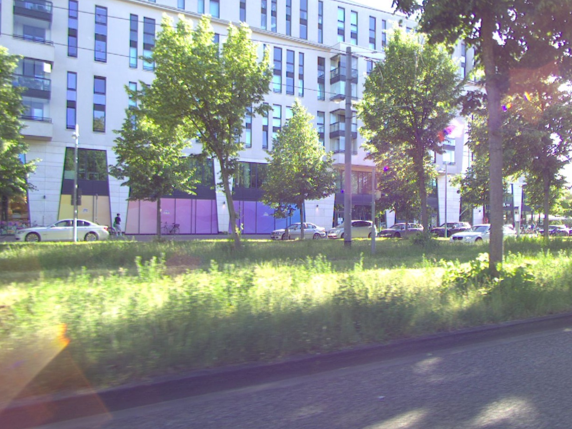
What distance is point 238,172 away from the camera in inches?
679

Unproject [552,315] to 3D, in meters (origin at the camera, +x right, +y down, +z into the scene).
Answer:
(3.73, 1.36, 6.36)

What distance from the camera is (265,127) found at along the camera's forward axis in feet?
152

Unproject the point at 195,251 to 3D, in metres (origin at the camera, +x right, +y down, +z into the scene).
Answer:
(-3.09, 1.21, 15.70)

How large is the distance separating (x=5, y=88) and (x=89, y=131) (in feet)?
84.9

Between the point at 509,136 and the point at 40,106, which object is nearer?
the point at 509,136

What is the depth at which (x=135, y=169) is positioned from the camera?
2567cm

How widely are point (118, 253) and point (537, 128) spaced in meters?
22.4

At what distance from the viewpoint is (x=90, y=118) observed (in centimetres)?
3816

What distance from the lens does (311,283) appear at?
823cm

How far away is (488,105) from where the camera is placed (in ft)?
26.1

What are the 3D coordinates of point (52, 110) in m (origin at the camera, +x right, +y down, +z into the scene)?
(-18.60, -7.93, 36.74)

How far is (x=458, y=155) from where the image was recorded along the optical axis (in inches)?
2366

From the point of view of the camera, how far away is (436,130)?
22.0m

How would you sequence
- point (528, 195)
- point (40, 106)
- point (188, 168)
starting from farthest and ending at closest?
point (528, 195) > point (40, 106) > point (188, 168)

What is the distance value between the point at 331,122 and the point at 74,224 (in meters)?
30.3

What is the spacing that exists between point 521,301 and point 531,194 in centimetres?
4598

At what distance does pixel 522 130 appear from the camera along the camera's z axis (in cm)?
2453

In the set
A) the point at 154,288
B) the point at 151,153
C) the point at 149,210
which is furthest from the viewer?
the point at 149,210

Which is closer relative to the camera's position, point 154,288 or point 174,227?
point 154,288

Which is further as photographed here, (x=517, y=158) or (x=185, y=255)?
(x=517, y=158)

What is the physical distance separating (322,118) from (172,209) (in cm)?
1896

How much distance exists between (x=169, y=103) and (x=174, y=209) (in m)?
27.3
